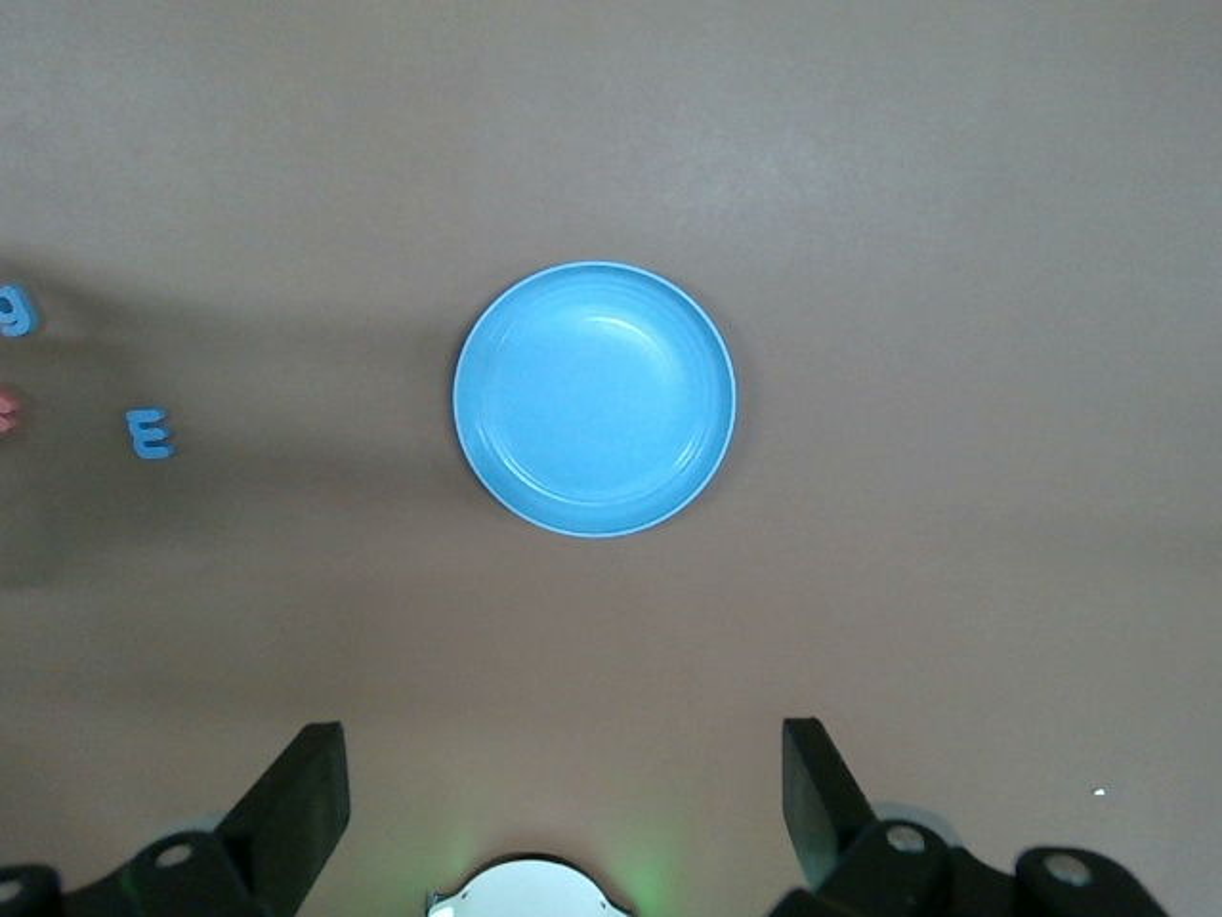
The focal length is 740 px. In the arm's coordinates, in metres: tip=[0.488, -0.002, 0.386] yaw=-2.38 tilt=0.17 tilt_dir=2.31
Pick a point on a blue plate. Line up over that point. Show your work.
Blue plate: pixel (596, 373)
Spot straight below the gripper: (595, 396)
Error right in the picture: about 0.001 m
Error up in the picture: about 0.017 m
Picture right, in the arm's axes = (cos(yaw), sin(yaw)) = (cos(-2.38), sin(-2.38)) = (-0.724, -0.690)
Picture up, in the arm's axes = (-sin(yaw), cos(yaw)) = (0.690, -0.724)
Move = error right * picture right + error up * picture up = 0.001 * (-0.724, -0.690) + 0.017 * (0.690, -0.724) = (0.011, -0.013) m
New position = tip + move = (0.488, -0.002) + (0.011, -0.013) = (0.499, -0.015) m
Length of the move = sqrt(0.011^2 + (-0.013)^2) = 0.017 m
Already lined up (within 0.02 m)? 0.017 < 0.02, so yes
